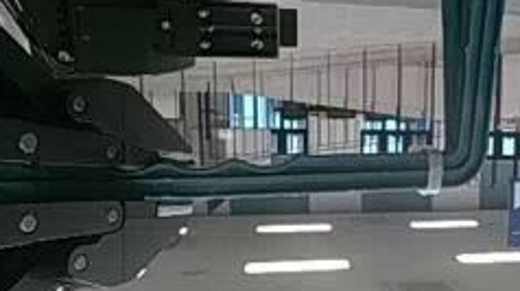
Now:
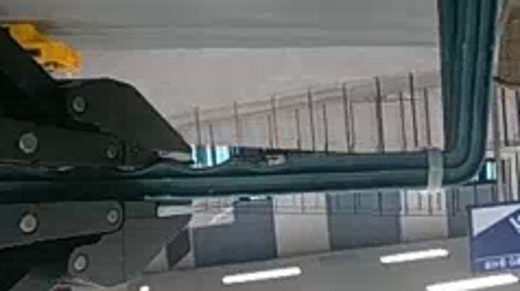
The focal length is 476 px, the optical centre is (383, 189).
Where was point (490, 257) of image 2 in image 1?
out of view
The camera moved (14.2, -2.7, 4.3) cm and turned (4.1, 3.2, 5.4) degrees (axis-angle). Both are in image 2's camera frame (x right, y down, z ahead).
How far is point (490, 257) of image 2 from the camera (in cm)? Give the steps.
Match in image 1: out of view, so can't triangulate
Depth by eye ~ 396.6 cm
